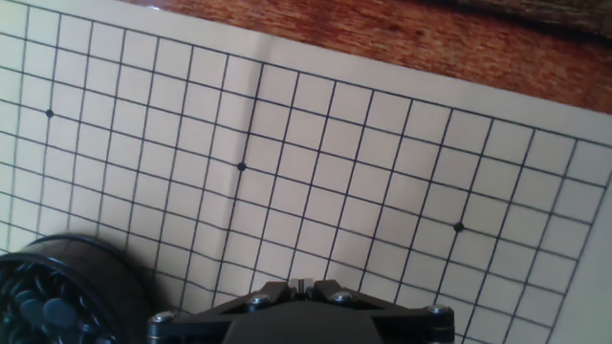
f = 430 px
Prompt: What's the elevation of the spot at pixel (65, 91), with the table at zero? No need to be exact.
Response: 0mm

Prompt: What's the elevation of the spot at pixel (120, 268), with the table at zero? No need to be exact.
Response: 20mm

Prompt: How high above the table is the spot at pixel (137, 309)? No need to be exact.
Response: 30mm

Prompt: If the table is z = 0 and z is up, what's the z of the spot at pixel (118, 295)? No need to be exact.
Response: 39mm

